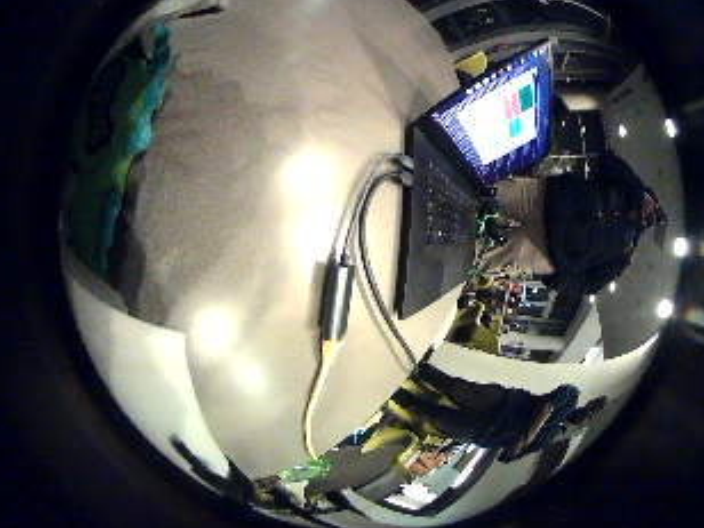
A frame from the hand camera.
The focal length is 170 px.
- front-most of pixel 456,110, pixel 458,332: Pixel 456,110.
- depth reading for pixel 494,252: 628 mm.
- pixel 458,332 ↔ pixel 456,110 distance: 2896 mm.
